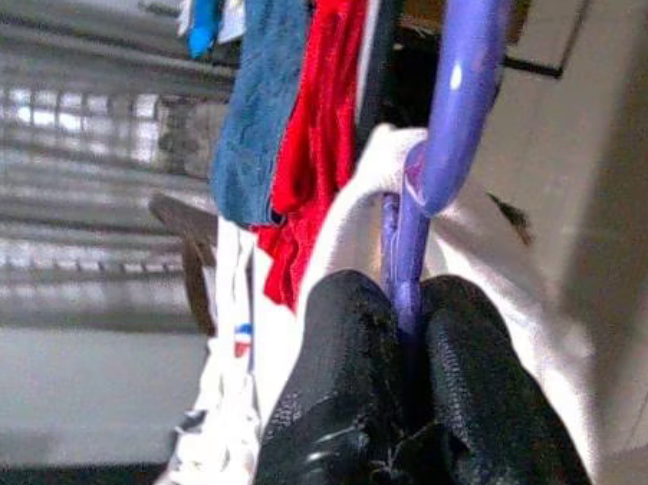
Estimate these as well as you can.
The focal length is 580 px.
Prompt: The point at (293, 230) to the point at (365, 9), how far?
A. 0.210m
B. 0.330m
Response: A. 0.210m

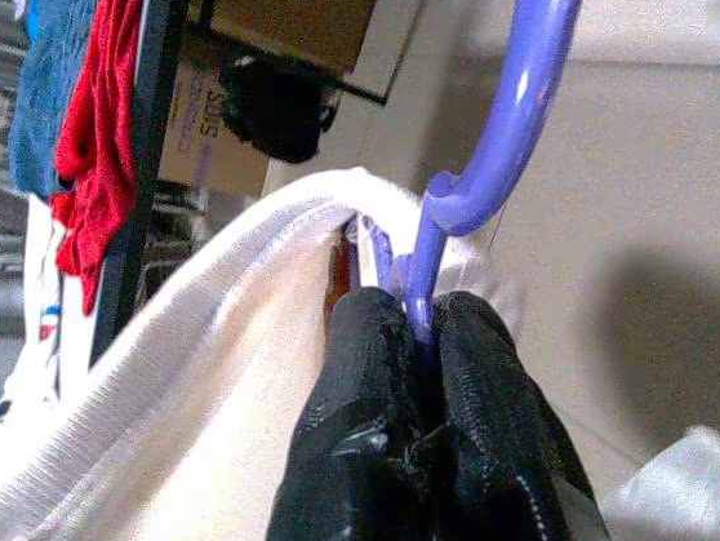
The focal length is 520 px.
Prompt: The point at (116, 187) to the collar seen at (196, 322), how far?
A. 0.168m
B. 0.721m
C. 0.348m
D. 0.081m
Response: C. 0.348m

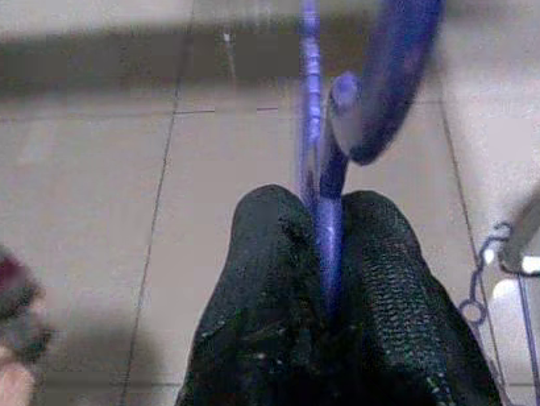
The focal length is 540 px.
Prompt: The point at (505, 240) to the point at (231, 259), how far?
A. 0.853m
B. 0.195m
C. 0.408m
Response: A. 0.853m

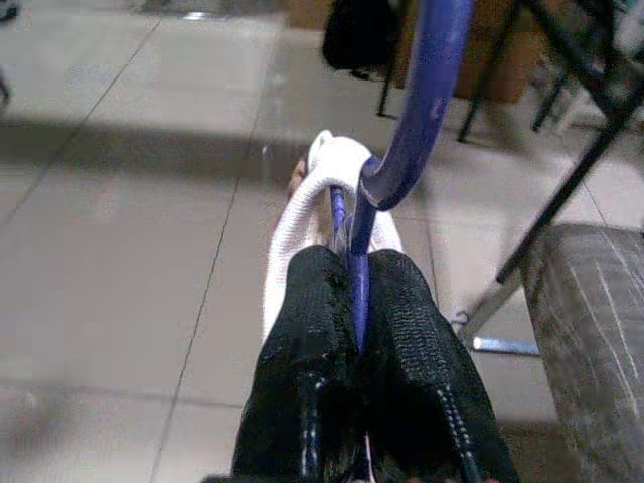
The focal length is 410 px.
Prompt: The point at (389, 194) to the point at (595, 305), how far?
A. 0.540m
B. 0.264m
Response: A. 0.540m

